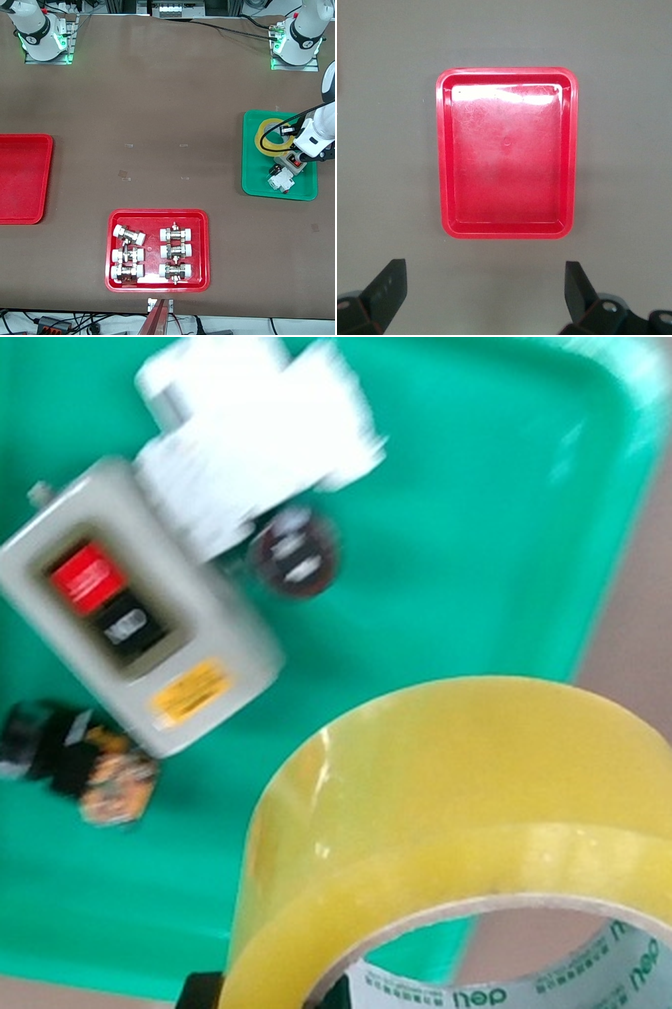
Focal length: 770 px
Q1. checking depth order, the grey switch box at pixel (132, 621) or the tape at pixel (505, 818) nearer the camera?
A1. tape

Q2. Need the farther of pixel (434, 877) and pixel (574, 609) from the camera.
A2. pixel (574, 609)

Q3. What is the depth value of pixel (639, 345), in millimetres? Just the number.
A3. 272

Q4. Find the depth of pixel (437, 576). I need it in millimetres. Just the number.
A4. 321

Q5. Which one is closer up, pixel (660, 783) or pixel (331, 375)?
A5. pixel (660, 783)

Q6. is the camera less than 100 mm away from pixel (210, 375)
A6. no

